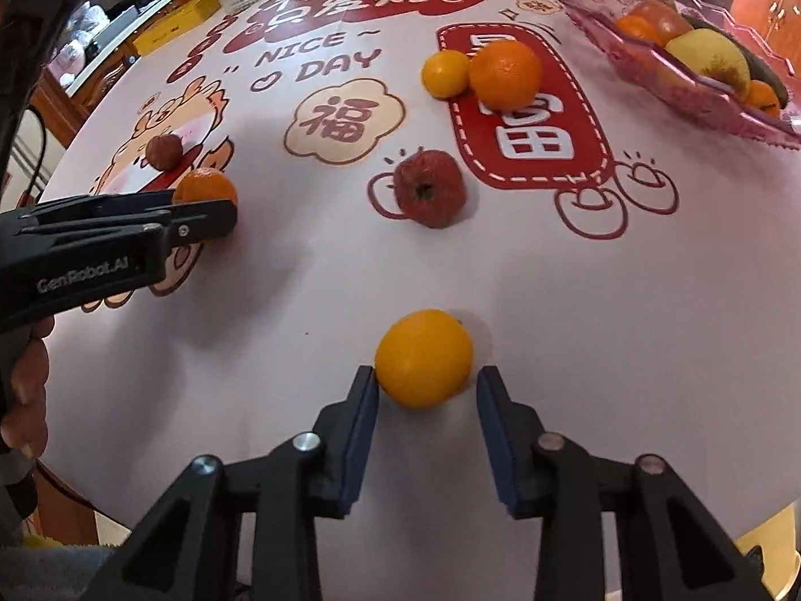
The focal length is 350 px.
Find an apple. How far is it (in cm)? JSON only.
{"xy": [430, 192], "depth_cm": 13.9}
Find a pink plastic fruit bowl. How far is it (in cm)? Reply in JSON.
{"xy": [680, 87], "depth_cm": 12.5}
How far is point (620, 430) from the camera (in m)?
0.114
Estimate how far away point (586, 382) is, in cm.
12.4
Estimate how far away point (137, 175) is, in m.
0.214
